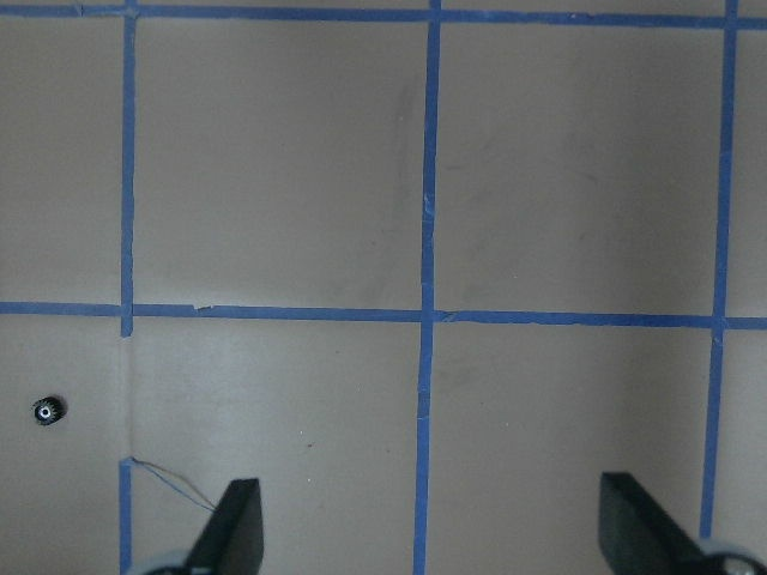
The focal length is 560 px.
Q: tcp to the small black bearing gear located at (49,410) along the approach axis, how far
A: 0.285 m
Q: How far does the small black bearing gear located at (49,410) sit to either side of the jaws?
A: left: 0.287 m
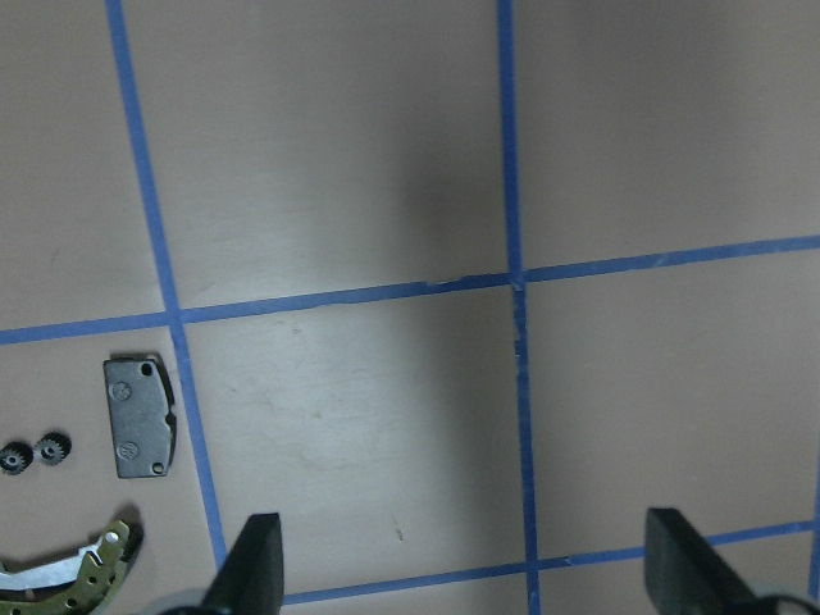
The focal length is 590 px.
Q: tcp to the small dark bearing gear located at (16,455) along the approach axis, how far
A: 0.251 m
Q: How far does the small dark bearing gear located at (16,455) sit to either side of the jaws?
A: left: 0.296 m
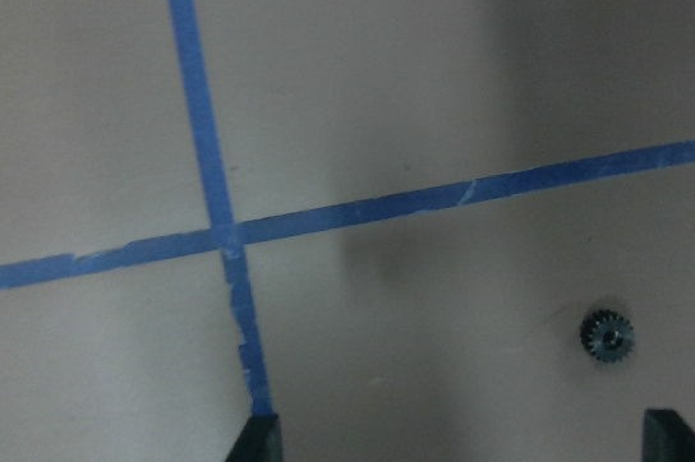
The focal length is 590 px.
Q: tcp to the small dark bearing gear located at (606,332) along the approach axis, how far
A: 0.105 m
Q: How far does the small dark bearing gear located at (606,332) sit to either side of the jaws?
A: right: 0.073 m
